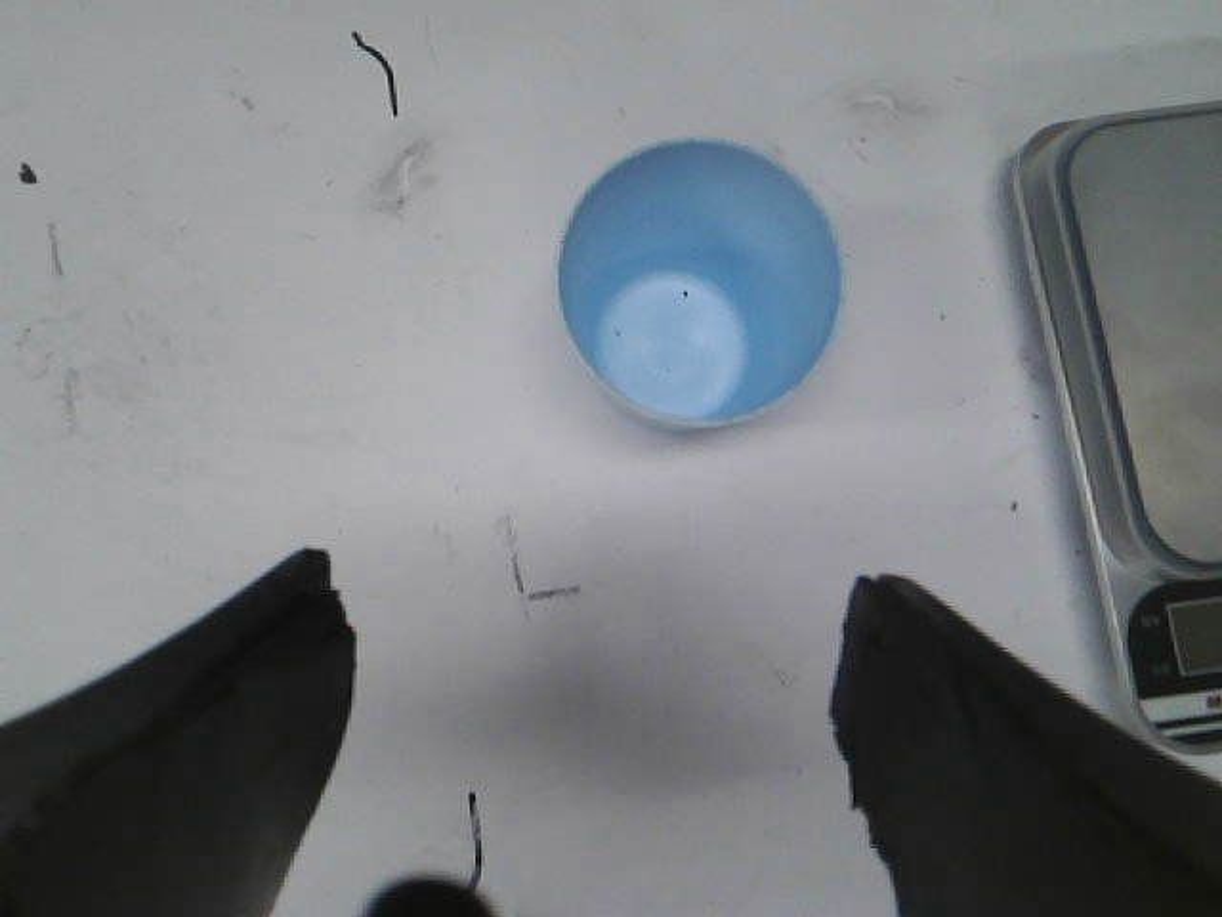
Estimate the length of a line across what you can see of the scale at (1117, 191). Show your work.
True size ≈ 17.4 cm
Edges: (1118, 115), (1118, 667)
Size in pixels = 667 − 115 = 552 px
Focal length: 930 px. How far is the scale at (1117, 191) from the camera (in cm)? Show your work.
Depth = focal length × true size ÷ size in pixels = 930 × 17.4 ÷ 552 = 29.3 cm
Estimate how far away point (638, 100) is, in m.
0.339
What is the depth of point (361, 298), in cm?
32.2
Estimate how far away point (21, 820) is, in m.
0.062
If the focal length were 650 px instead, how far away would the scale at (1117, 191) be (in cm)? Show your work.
Depth = focal length × true size ÷ size in pixels = 650 × 17.4 ÷ 552 = 20.5 cm
